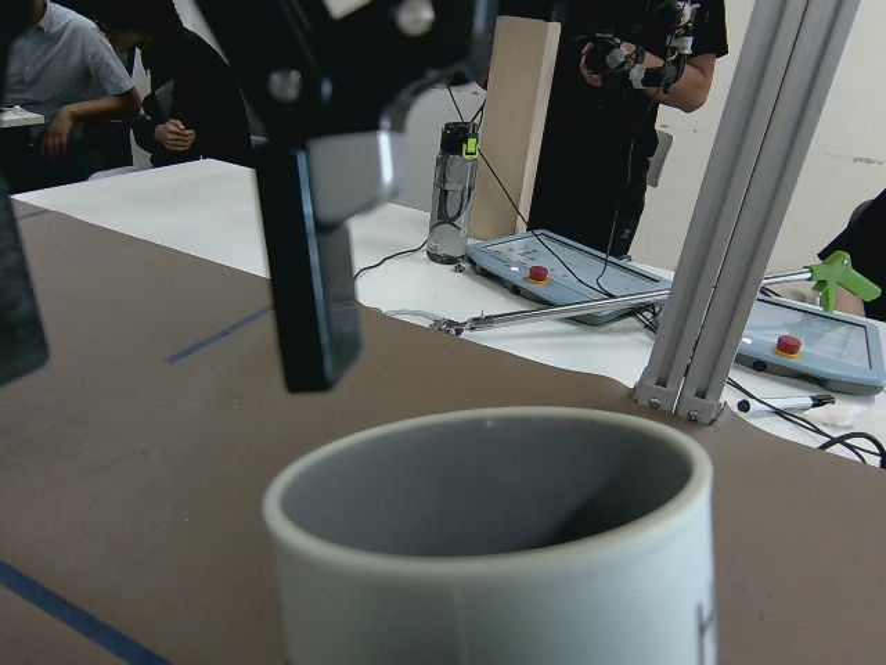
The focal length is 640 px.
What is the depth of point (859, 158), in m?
2.057
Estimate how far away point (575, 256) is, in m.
1.115
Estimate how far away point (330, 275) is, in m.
0.211
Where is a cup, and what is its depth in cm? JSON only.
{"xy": [485, 597], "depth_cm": 7.8}
